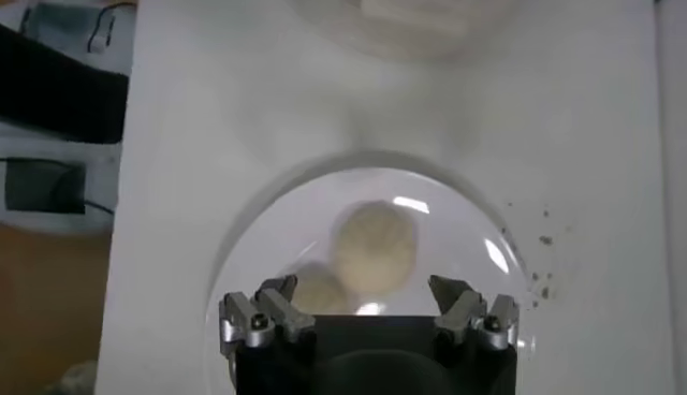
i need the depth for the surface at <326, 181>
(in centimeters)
roughly 33.3 centimeters
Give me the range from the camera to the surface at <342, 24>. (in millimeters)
roughly 374 millimeters
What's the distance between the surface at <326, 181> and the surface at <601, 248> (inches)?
roughly 12.2 inches
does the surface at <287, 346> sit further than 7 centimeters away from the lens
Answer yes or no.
yes
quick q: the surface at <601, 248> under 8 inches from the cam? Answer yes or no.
no
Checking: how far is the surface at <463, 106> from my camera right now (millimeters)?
roughly 380 millimeters
